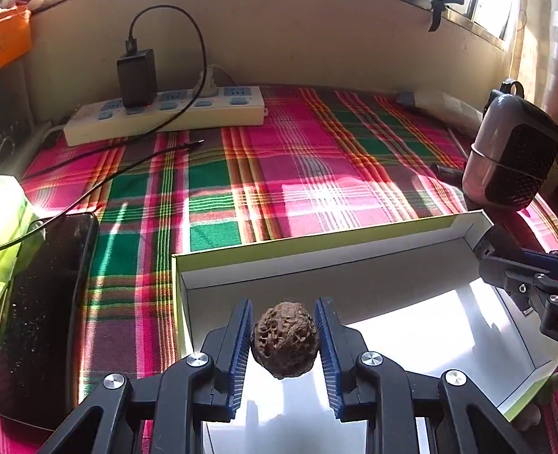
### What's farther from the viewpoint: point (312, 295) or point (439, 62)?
point (439, 62)

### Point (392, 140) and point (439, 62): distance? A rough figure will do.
11in

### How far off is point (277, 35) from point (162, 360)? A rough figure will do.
17in

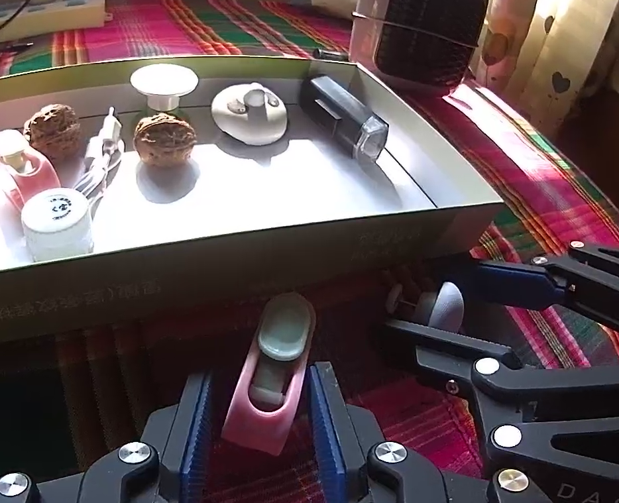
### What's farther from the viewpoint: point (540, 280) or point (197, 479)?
point (540, 280)

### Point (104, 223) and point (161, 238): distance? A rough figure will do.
1in

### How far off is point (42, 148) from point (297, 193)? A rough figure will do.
5in

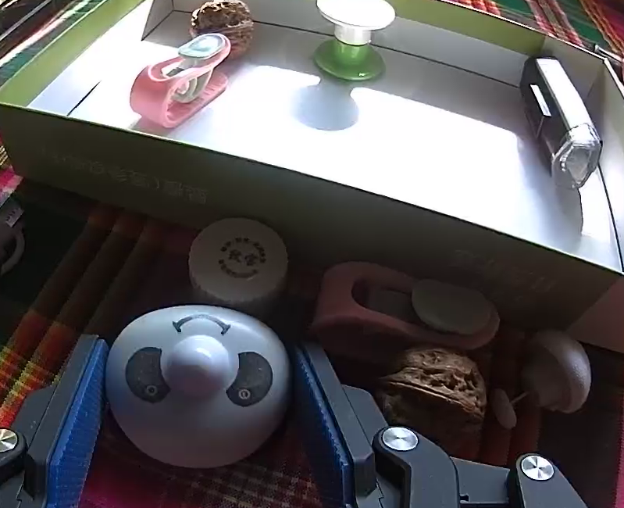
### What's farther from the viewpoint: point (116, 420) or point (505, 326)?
point (505, 326)

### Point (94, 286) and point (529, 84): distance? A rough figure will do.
8in

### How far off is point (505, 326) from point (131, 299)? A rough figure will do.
5in

